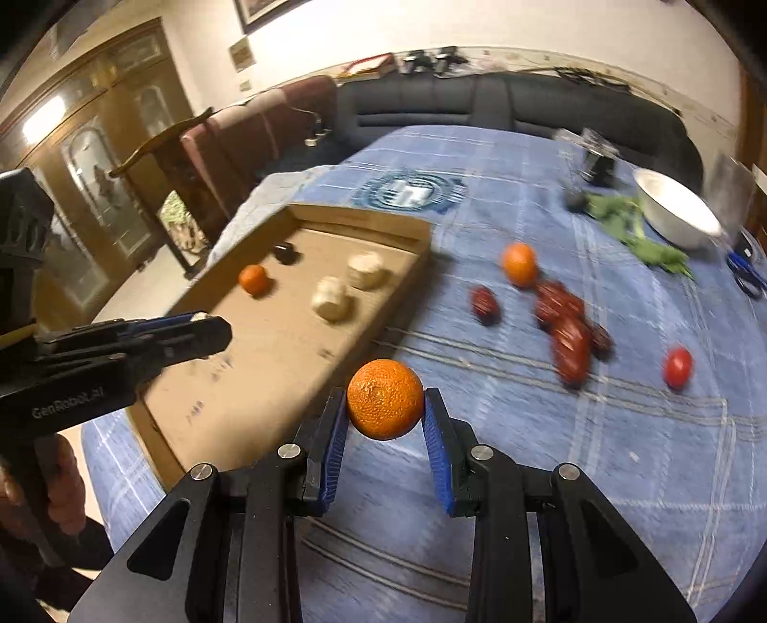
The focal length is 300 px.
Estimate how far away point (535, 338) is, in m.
0.199
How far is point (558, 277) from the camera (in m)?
0.227
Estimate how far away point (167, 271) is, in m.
1.945
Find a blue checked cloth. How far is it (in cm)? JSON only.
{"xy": [387, 522], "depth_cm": 14.1}
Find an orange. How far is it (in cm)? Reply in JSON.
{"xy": [384, 394], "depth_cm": 10.6}
